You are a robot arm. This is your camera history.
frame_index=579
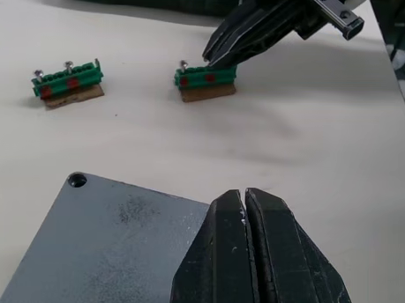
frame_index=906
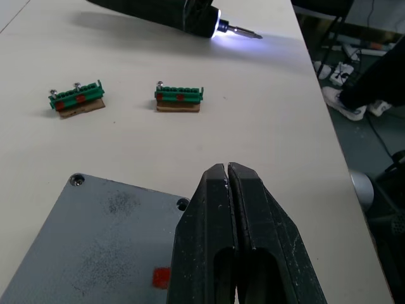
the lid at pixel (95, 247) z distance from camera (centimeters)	11.9
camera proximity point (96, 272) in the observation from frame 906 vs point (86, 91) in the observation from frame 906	point (96, 272) in the observation from frame 906
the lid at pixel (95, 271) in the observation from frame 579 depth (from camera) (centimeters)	12.5
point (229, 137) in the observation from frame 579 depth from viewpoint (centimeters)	24.7
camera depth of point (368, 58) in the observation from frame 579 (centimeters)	33.4
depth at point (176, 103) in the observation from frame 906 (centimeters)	25.3
